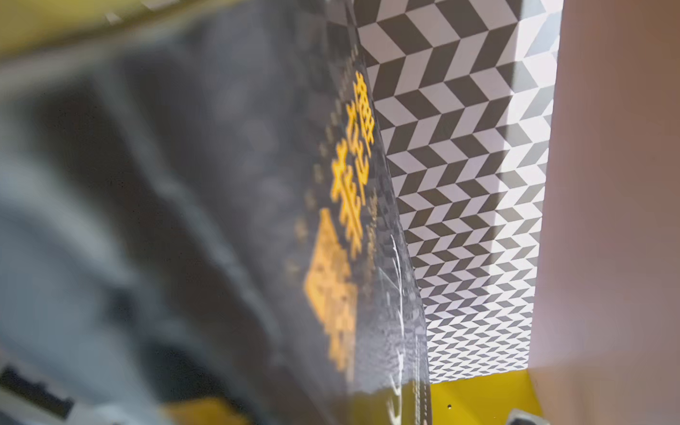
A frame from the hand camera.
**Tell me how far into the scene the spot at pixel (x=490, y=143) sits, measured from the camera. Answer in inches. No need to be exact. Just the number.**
10

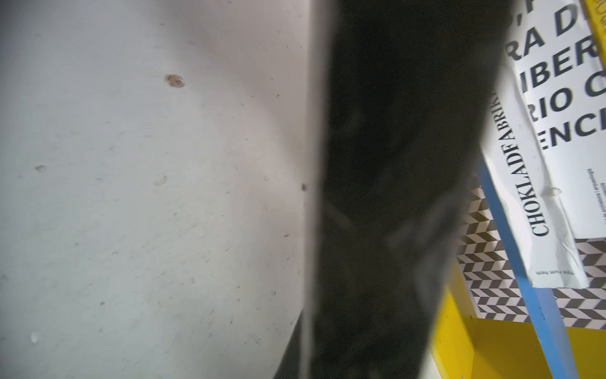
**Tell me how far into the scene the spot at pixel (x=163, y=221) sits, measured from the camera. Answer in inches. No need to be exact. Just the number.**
6

